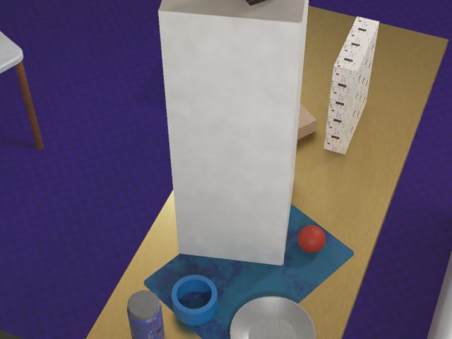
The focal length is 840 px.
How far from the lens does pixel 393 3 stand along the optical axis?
145.88 inches

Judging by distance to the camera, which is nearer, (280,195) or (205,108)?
(205,108)

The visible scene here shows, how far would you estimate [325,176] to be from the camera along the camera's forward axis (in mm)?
2083

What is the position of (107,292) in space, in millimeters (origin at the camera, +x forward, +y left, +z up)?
(2719, 385, -399)

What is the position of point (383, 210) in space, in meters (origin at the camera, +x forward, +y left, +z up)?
(2.009, -0.378, -0.099)

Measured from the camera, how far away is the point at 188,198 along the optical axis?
1774 millimetres

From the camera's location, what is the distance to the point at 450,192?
298.6 cm

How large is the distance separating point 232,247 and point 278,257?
106 millimetres

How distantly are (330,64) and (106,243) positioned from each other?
101.6cm

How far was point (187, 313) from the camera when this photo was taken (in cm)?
177.3

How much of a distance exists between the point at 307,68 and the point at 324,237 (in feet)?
2.042

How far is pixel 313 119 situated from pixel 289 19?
0.786 meters

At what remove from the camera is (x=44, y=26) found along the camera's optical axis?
11.870 ft

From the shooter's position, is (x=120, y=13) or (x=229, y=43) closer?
(x=229, y=43)

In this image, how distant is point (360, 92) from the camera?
6.827ft

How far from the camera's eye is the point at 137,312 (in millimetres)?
1681
